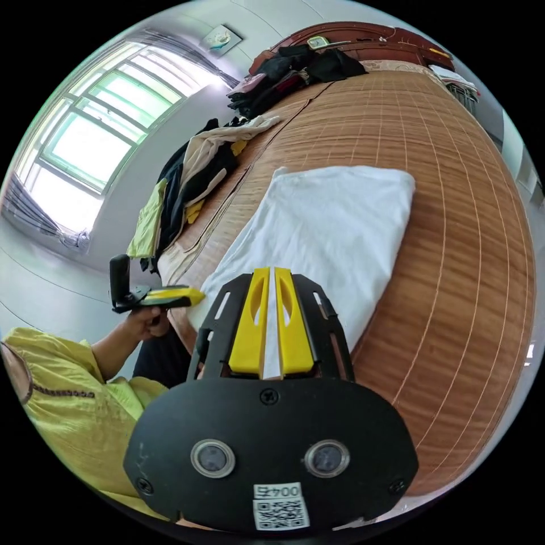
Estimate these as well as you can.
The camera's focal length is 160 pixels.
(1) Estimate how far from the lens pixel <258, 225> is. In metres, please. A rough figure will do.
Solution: 0.30
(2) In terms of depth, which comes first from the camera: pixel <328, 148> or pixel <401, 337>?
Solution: pixel <401, 337>
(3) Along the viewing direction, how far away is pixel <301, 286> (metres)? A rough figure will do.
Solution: 0.10
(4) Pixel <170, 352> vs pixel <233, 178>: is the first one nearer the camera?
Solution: yes
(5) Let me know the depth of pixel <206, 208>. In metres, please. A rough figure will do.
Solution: 0.54
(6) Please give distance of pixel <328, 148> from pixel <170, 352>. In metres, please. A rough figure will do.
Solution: 0.70
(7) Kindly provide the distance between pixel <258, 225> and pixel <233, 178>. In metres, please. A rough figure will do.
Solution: 0.36
